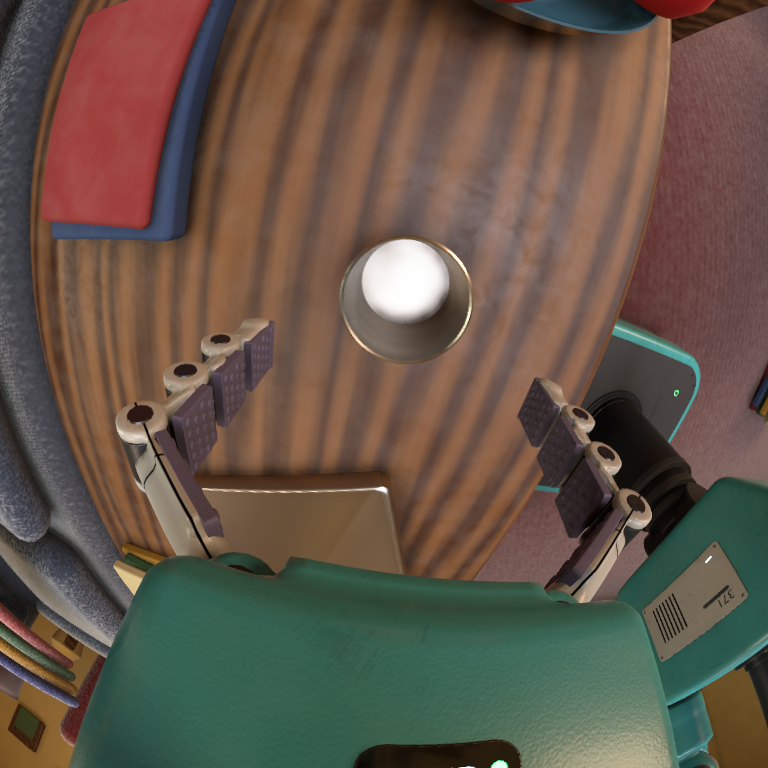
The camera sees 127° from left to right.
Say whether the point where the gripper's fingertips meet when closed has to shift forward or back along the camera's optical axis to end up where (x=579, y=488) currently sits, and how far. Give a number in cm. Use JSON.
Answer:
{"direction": "back", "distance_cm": 5.1}

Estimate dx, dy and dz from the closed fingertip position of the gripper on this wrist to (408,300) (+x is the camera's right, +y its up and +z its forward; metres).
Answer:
(0.015, 0.075, 0.180)

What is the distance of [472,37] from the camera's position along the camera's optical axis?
206 mm

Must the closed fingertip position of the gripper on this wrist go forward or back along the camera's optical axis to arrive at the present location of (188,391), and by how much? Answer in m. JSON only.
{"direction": "back", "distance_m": 0.061}

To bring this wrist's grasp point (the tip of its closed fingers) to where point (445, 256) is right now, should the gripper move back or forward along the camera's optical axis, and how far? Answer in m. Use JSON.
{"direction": "forward", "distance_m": 0.118}

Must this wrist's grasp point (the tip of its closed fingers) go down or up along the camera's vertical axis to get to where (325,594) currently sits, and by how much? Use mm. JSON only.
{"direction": "down", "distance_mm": 34}

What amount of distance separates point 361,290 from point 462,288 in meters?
0.102

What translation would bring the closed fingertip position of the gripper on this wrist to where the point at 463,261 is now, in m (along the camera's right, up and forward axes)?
(0.069, 0.113, 0.168)

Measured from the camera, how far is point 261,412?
410 millimetres

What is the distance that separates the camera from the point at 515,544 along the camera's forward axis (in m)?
1.284

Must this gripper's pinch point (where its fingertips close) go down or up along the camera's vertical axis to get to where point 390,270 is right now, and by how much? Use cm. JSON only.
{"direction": "up", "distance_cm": 10.2}

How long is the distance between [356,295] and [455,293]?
0.287ft

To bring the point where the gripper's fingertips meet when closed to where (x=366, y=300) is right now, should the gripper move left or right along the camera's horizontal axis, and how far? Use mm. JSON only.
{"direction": "left", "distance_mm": 26}

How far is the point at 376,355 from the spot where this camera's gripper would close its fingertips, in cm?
12.2

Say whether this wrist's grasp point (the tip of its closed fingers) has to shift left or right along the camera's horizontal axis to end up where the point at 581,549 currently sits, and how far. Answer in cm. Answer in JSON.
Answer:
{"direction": "right", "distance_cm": 4.1}

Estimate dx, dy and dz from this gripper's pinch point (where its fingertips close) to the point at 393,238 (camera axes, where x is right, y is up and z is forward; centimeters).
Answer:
(-0.2, 9.6, 7.9)

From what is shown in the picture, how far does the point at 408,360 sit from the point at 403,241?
0.389ft

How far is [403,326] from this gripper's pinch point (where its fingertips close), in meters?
0.193

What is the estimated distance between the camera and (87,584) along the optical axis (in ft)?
1.881

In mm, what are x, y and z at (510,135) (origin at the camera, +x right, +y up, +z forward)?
(120, 236, 255)
